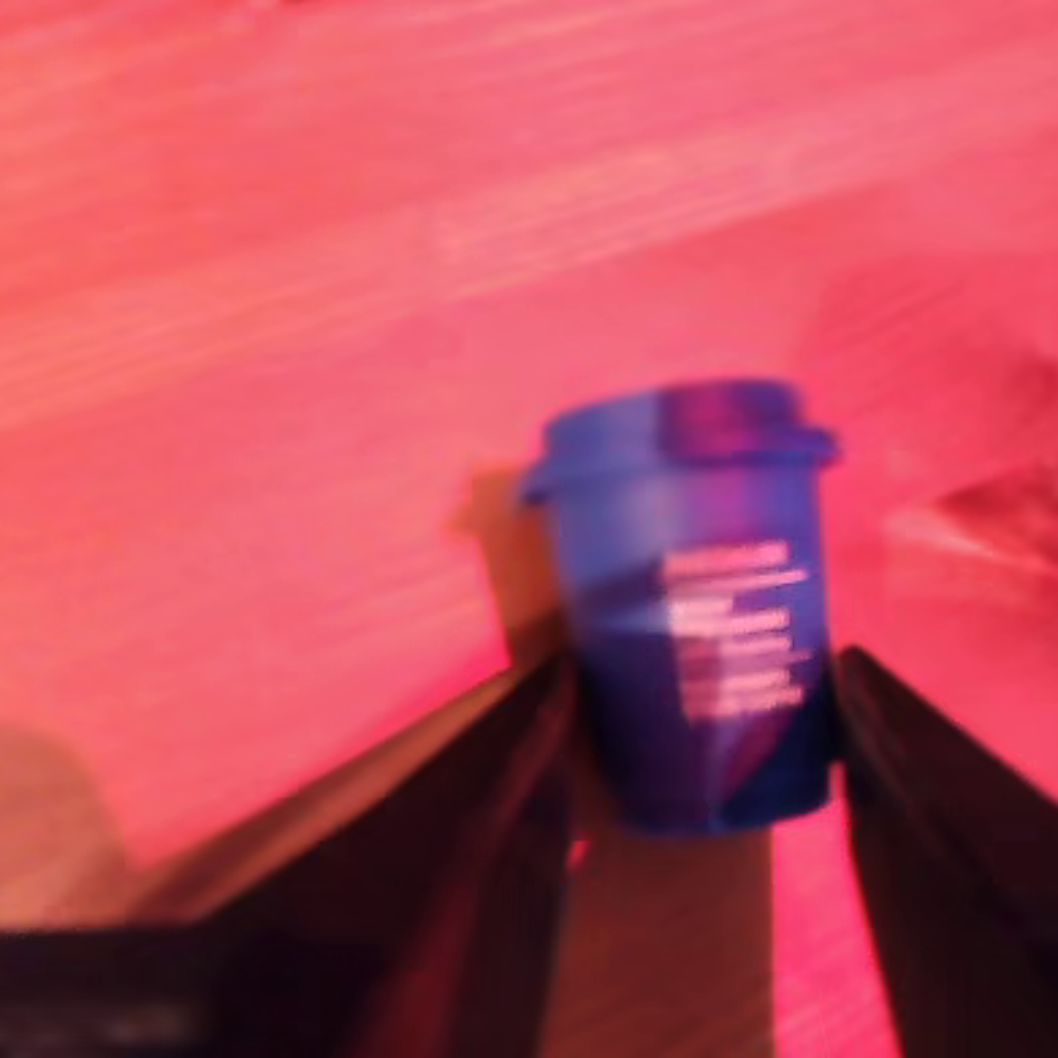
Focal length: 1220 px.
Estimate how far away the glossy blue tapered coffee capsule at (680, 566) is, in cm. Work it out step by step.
True size ~ 4.3 cm
Edge pixels: (680, 386), (680, 834)
Size in the image = 834 - 386 = 448 px
Distance = focal length * true size / size in the image = 1220 * 4.3 / 448 = 11.7 cm
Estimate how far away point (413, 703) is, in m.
0.138
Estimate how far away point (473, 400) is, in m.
0.152
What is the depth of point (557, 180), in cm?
16.6
